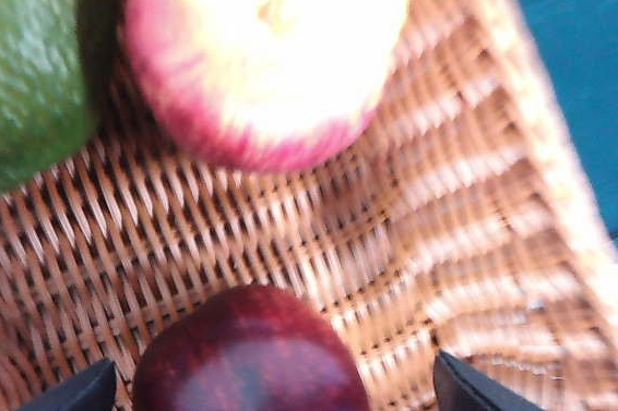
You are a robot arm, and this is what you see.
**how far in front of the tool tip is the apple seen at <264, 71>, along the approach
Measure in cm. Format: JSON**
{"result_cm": 1.1}

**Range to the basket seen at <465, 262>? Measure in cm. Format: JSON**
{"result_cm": 16.2}

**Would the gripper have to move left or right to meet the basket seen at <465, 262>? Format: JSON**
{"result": "right"}

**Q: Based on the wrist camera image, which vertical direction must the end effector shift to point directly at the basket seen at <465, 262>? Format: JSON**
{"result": "up"}

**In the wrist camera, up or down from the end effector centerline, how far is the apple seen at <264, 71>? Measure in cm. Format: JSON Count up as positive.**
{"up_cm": 7.0}

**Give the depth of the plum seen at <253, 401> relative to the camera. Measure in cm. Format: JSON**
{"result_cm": 10.9}

